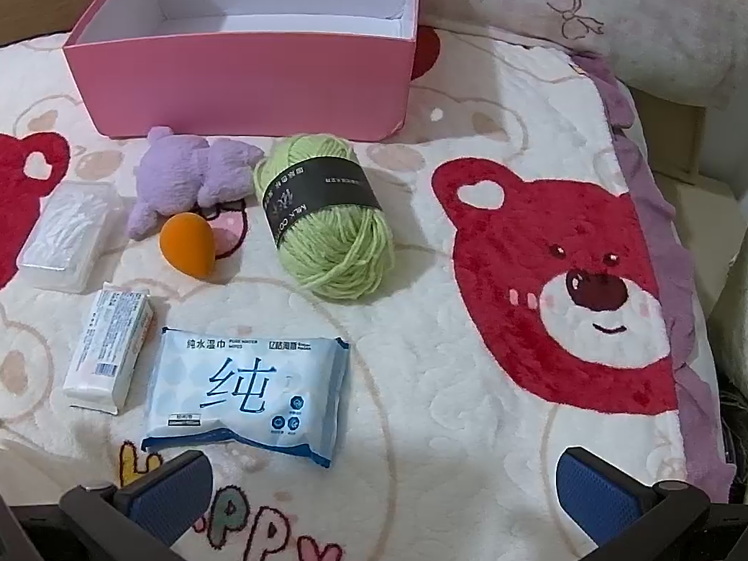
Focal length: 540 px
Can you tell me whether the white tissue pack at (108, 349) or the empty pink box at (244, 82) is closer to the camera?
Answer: The white tissue pack.
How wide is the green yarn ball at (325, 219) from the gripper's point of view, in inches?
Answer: 2.7 inches.
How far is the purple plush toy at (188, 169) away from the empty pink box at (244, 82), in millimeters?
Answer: 85 millimeters.
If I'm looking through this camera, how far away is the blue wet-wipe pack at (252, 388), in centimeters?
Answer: 30.2 centimeters.
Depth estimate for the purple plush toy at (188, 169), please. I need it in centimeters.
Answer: 36.0 centimeters.
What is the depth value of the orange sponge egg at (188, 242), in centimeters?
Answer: 33.8 centimeters.
